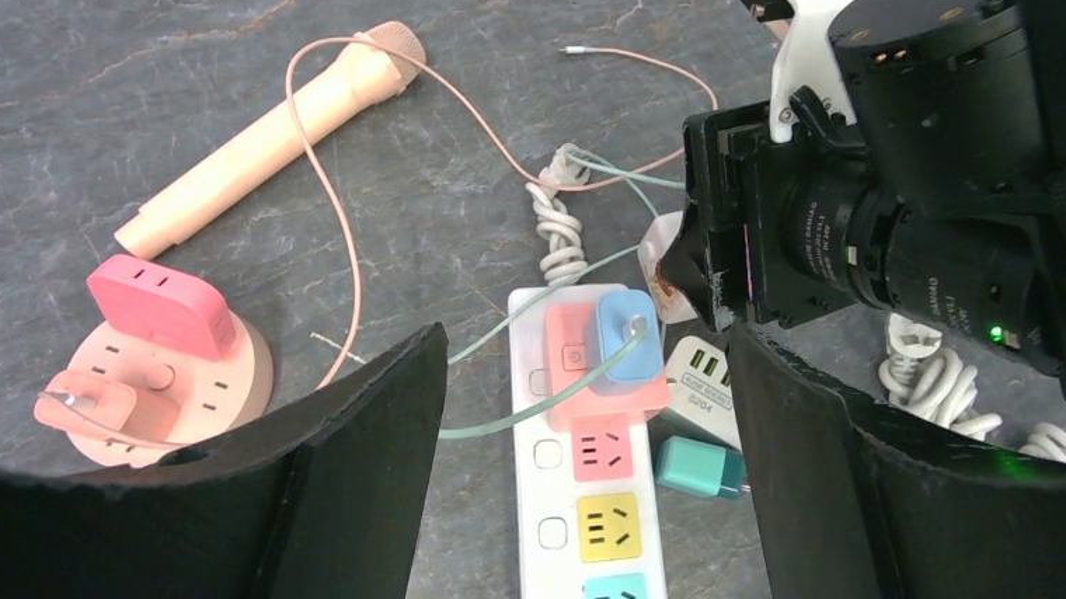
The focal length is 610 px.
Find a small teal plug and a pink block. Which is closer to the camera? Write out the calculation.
Small teal plug: pixel (700, 469), depth ~ 34.4 cm
Pink block: pixel (160, 305), depth ~ 30.7 cm
Comparison: 30.7 < 34.4
Closer: pink block
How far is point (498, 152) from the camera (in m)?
0.454
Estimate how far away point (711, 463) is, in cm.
34.5
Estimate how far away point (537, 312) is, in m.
0.379
